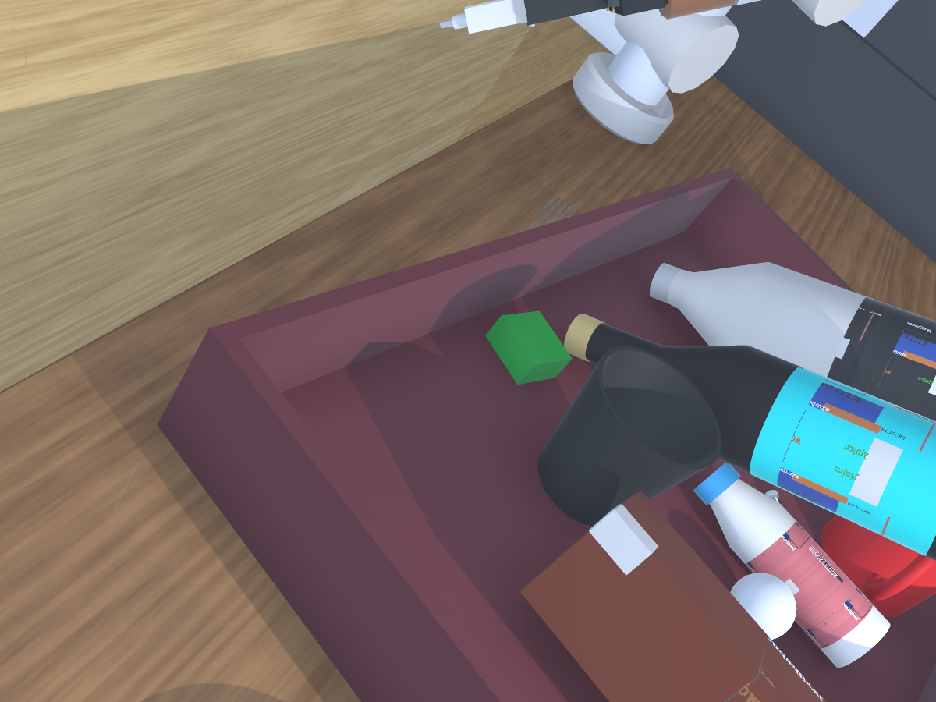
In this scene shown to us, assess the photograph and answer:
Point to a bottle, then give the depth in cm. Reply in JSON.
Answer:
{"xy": [795, 565], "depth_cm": 61.7}

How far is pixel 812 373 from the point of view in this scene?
2.019ft

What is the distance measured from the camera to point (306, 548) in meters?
0.440

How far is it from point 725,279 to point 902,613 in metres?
0.273

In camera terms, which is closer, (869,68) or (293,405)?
(293,405)

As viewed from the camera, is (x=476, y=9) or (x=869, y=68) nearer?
(x=476, y=9)

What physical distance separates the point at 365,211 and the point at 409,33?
0.399 meters

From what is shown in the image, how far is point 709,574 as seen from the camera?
52.2 cm

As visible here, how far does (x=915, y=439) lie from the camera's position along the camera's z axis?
56.7 cm

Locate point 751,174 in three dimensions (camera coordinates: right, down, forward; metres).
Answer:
(0.326, -0.203, 1.131)

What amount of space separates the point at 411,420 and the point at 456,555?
89mm

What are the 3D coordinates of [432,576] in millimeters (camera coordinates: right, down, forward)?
(-18, 117, 509)

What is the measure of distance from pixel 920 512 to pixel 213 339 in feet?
1.312

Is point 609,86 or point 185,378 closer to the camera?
point 185,378

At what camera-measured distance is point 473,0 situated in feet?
3.630

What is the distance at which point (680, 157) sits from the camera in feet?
3.455

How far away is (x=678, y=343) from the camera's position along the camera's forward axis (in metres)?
0.792

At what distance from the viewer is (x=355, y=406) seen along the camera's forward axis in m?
0.559
